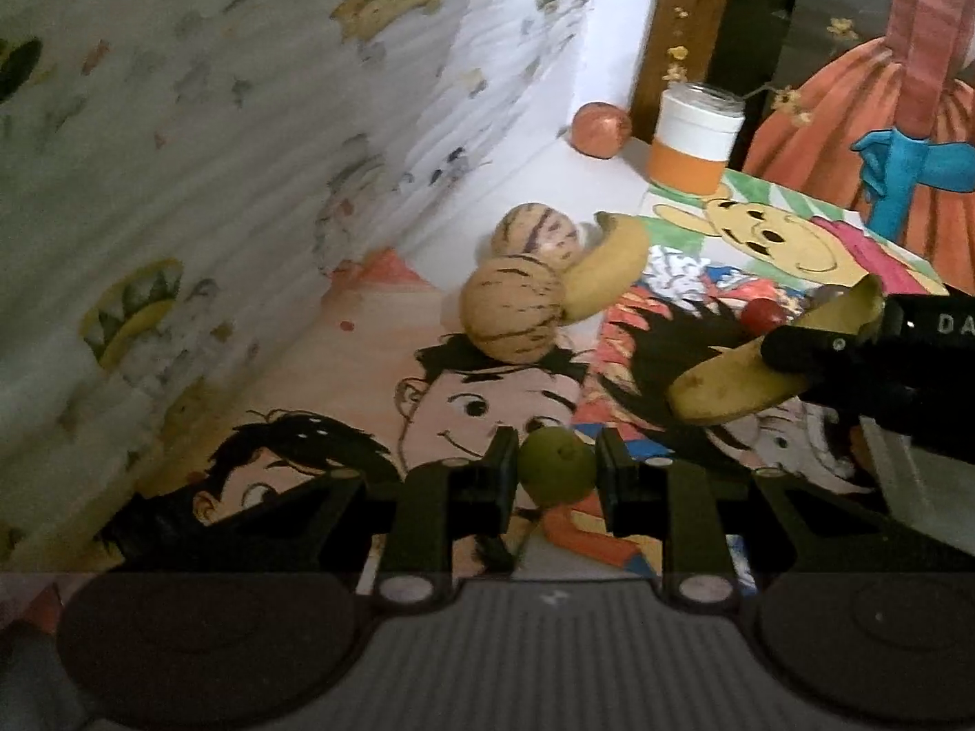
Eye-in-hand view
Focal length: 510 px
the reddish apple real width (mm)	63
camera range to the small green round fruit (mm)	133
measured depth of the reddish apple (mm)	505
range to the white-and-orange jar (mm)	457
